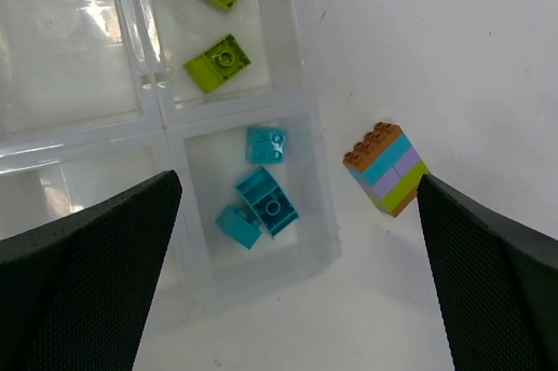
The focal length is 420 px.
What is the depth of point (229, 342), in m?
0.420
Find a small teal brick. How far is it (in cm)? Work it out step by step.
Location: (240, 225)
Endpoints: (221, 213), (258, 237)
Size in the image = sqrt((258 - 221)^2 + (237 - 213)^2) = 44 px
Real size: about 4.0 cm
Depth = focal length * real size / size in the image = 420 * 4.0 / 44 = 38.2 cm
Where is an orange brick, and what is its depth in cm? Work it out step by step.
Location: (376, 141)
Endpoints: (349, 168), (393, 124)
Size in the image = sqrt((393 - 349)^2 + (168 - 124)^2) = 62 px
Real size: about 6.4 cm
Depth = focal length * real size / size in the image = 420 * 6.4 / 62 = 43.4 cm
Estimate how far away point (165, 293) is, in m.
0.368
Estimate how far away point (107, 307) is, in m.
0.098
